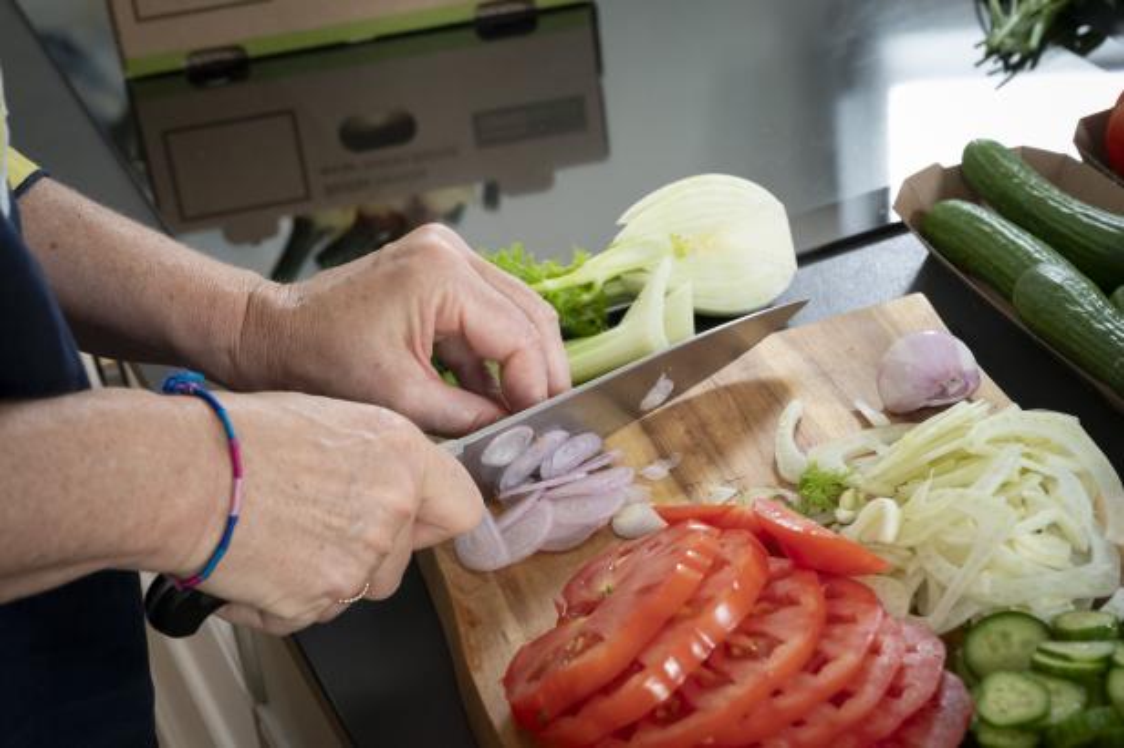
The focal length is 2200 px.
* **the cucumber near (x=984, y=243) aperture needed:** 28 mm
* **max dimension of the beaded bracelet near (x=236, y=464):** 65 mm
* **real-world larger the onion slice near (x=593, y=484)/the red tomato slice near (x=610, y=624):** the red tomato slice
